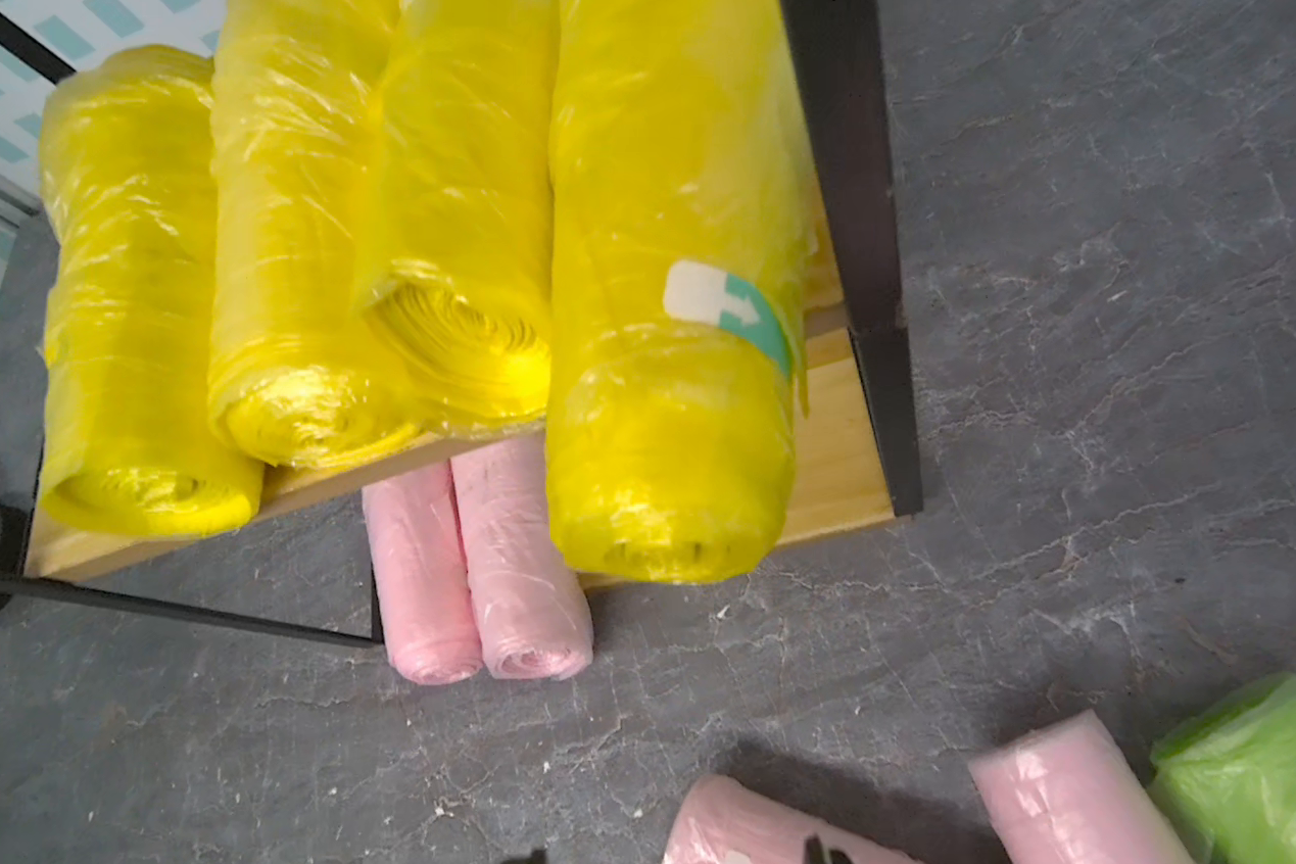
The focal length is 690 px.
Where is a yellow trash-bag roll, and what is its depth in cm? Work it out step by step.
Position in the image: (140, 475)
Opposite edges: (151, 47), (151, 535)
Size in the image = 535 − 47 = 488 px
True size ≈ 13.6 cm
Distance from the camera = focal length × true size / size in the image = 690 × 13.6 / 488 = 19.2 cm
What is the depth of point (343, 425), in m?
0.176
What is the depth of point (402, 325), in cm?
16.0
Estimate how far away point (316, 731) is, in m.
0.396
